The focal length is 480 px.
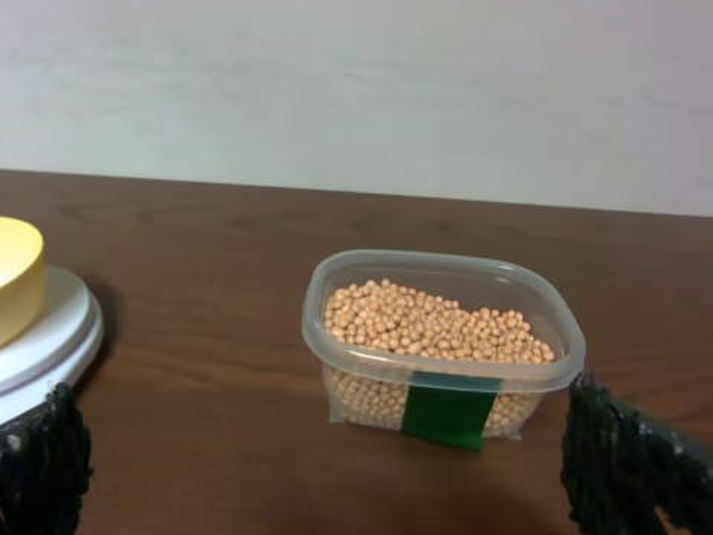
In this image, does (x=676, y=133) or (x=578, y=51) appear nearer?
(x=578, y=51)

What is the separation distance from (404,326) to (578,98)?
40.3cm

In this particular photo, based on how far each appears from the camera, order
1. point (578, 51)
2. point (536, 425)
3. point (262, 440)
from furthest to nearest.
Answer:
point (578, 51), point (536, 425), point (262, 440)

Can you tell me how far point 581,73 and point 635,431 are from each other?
1.824 ft

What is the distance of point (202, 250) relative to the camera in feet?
1.541

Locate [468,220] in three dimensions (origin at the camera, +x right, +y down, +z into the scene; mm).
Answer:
(128, -54, 568)

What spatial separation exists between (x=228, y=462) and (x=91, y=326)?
0.146m

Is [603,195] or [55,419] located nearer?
[55,419]

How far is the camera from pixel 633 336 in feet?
1.328

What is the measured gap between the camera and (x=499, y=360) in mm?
278

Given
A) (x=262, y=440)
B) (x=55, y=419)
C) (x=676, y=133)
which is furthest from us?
(x=676, y=133)

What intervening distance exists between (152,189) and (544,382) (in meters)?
0.511

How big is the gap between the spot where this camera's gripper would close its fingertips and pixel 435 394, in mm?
182

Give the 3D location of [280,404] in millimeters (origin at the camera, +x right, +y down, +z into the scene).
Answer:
(-51, 90, 314)

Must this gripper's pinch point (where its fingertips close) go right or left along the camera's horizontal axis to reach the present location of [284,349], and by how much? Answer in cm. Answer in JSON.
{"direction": "left", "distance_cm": 4.6}

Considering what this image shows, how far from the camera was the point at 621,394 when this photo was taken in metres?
0.347

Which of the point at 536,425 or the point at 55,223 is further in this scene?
the point at 55,223

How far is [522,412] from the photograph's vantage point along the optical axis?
0.278 m

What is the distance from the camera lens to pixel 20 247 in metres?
0.314

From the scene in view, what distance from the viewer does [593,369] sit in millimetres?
367

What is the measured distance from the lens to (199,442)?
11.18 inches

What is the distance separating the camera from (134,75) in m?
0.538

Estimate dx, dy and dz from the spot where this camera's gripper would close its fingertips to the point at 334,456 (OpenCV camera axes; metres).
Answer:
(-0.005, 0.077, 0.189)

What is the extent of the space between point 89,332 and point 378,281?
0.208m

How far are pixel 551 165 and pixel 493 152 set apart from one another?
72mm

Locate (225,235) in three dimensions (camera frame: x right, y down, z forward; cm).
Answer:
(-13.9, -3.4, 49.9)

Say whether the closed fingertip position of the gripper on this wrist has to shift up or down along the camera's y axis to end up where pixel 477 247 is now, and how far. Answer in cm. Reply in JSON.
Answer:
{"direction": "up", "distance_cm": 5.5}
